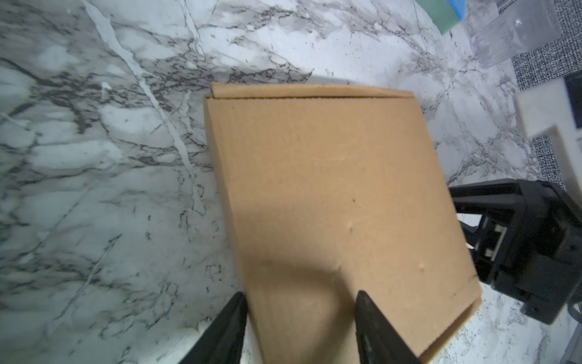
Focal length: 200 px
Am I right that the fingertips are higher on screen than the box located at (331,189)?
no
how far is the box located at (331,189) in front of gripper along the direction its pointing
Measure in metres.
approximately 0.037 metres
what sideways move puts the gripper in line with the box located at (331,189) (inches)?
0.7 inches to the right
